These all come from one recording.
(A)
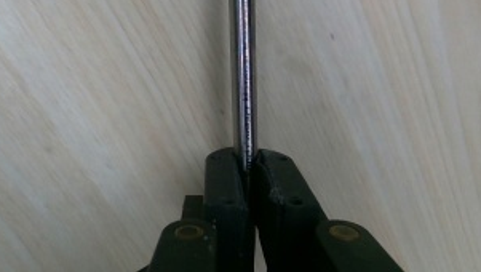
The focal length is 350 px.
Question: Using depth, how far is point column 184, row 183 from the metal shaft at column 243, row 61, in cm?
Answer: 4.7 centimetres

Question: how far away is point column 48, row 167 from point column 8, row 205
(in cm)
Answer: 1.7 centimetres

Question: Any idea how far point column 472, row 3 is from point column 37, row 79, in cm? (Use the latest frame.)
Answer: 14.5 centimetres

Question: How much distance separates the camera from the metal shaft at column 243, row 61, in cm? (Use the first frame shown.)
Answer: 8.5 centimetres

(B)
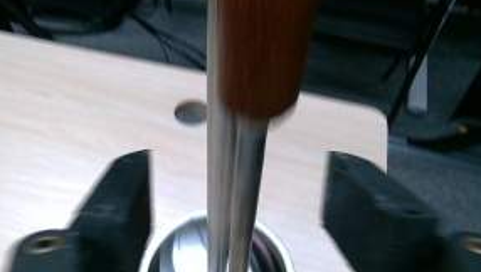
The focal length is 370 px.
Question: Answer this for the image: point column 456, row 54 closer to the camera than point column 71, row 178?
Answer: No

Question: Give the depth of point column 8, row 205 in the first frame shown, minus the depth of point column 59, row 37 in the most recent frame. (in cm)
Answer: -150.4 centimetres

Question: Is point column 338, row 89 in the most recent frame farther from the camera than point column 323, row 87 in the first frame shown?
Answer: Yes

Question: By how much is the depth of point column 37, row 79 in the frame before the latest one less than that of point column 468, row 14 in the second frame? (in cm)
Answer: 187.1 centimetres

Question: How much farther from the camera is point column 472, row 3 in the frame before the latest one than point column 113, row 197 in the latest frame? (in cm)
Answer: 5.3 centimetres

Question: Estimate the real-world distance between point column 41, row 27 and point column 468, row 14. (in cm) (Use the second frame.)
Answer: 203.0 centimetres

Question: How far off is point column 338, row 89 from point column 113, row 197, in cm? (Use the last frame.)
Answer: 147.9 centimetres

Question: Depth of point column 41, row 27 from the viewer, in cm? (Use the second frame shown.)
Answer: 147.0 centimetres

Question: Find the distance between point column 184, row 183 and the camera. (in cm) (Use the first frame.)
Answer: 11.2 centimetres

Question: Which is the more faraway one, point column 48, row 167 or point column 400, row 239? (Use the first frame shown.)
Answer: Point column 400, row 239

